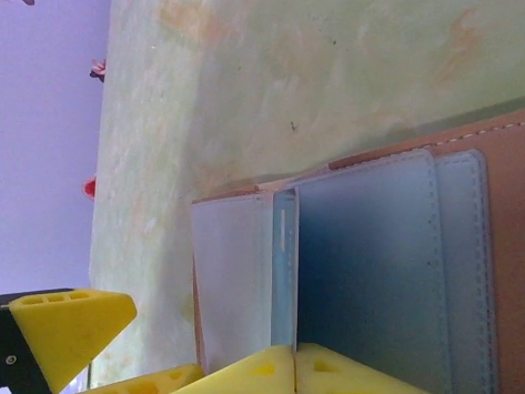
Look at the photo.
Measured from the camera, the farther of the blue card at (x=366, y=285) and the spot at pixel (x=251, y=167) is the spot at pixel (x=251, y=167).
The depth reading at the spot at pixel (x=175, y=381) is 0.163 metres.
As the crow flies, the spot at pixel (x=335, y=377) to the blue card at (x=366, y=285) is 0.029 metres.
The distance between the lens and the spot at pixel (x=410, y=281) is 0.088 metres.
